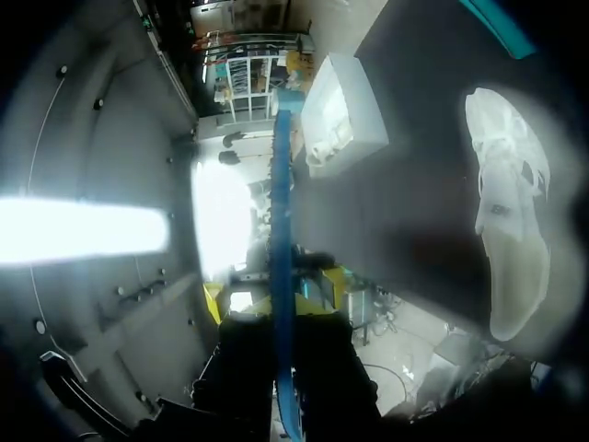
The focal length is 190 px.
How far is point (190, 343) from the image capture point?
3.142m

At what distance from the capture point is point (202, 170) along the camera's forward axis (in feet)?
15.218

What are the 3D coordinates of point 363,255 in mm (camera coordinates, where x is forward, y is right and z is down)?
(601, 250, 106)

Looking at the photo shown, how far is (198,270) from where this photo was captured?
4583mm

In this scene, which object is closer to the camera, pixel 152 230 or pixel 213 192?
pixel 152 230

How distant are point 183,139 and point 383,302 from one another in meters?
5.783

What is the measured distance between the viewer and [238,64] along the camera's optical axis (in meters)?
2.448

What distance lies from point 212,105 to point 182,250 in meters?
4.077

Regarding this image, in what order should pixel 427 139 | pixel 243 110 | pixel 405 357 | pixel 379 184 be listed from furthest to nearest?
pixel 243 110
pixel 405 357
pixel 379 184
pixel 427 139

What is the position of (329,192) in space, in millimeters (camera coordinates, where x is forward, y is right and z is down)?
(844, 182, -136)

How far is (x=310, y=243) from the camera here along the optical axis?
130.8 cm

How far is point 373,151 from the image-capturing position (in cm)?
44.8

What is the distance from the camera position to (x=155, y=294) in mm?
2350

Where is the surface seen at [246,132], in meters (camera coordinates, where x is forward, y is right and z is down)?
(4.657, -1.102, -2.407)

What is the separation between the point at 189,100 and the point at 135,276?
4.081m

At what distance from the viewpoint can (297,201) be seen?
154.4 cm

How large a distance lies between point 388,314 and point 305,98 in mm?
3590

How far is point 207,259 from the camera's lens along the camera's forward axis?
452.1 centimetres

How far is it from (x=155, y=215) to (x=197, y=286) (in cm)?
199.2

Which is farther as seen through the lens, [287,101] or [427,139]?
[287,101]

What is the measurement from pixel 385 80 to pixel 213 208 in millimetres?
4769

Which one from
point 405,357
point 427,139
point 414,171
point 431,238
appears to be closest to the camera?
point 427,139
